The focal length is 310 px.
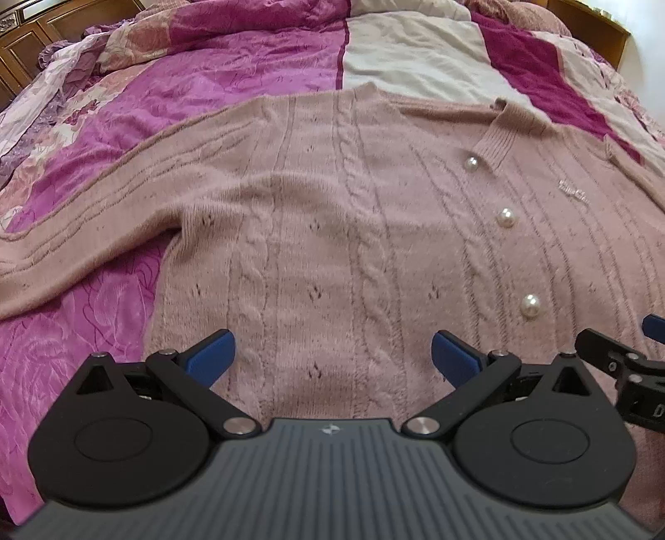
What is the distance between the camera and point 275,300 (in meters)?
0.172

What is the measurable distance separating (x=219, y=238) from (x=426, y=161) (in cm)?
17.3

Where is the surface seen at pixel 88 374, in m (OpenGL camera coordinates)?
(-0.073, -0.034, -0.067)

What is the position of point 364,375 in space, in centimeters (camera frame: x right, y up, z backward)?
(1.6, -5.7, -14.9)

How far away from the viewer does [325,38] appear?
47.8 cm

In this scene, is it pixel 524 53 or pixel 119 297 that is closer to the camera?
pixel 119 297

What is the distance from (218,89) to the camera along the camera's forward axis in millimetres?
360

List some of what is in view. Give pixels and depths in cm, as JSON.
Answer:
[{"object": "cardigan", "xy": [333, 249], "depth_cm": 18.9}, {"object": "lowest pearl button", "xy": [530, 305], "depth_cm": 16.0}]

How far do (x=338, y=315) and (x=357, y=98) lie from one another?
249 millimetres

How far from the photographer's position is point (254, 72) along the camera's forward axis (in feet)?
1.262

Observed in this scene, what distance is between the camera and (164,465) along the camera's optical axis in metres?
0.042

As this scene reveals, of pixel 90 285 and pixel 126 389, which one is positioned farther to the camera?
pixel 90 285

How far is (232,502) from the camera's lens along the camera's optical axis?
0.038 metres

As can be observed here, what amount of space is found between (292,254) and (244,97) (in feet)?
0.859

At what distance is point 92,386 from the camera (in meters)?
0.067

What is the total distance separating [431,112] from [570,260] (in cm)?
20.3

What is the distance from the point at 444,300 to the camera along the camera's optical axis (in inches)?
6.67

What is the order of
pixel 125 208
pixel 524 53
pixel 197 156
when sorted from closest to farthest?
pixel 125 208
pixel 197 156
pixel 524 53
